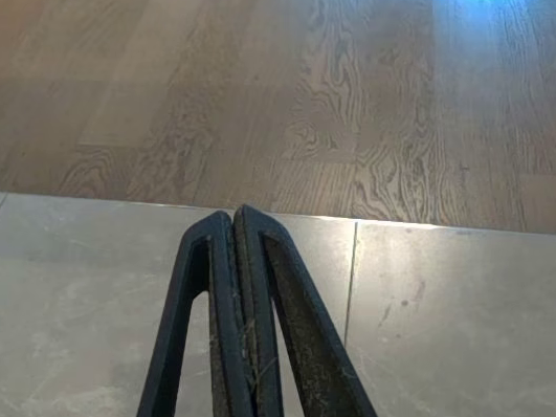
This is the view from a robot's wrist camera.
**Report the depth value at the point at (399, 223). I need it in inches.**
40.9 in

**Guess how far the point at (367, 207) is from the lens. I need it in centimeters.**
106.4 cm

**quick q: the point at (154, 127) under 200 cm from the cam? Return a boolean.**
true

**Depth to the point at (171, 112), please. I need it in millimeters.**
1247 mm

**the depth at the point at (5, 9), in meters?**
1.552 m

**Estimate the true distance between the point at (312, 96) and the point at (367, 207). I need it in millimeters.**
298 mm

